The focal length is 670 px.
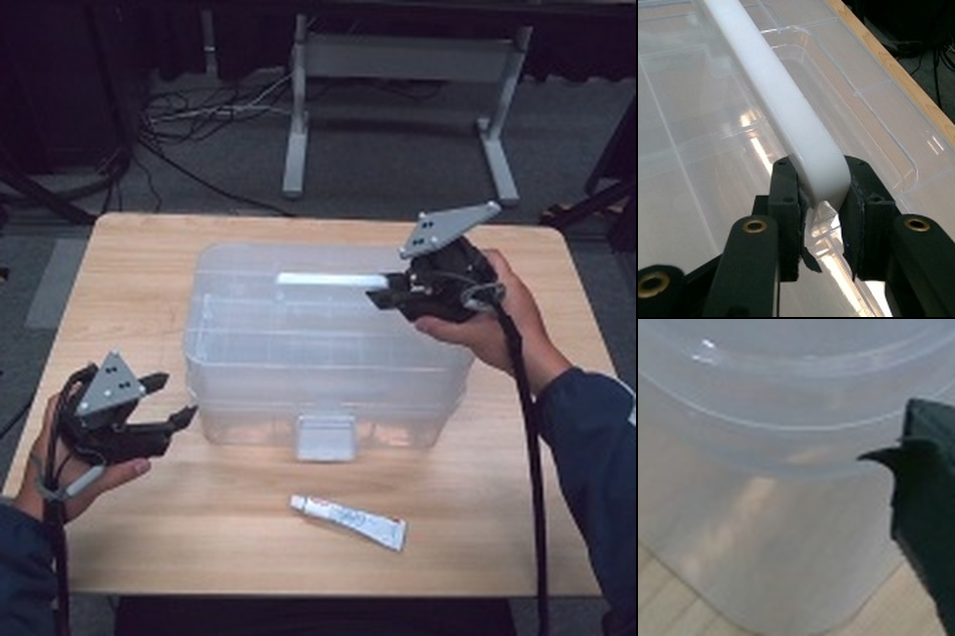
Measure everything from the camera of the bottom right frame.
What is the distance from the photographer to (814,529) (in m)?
0.160

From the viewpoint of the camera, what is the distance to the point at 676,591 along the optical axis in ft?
0.673

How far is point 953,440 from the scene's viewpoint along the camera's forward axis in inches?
3.82

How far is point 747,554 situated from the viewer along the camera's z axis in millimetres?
170

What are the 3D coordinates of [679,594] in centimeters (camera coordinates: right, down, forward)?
(-3.7, 3.6, 20.5)

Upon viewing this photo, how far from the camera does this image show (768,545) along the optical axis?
16.5cm

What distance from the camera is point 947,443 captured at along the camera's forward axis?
0.319 feet

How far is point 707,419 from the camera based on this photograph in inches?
4.87

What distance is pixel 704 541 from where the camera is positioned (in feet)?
0.588

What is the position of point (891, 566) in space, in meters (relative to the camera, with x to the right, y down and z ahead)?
(0.027, 0.026, 0.206)

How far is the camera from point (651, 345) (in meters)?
0.114
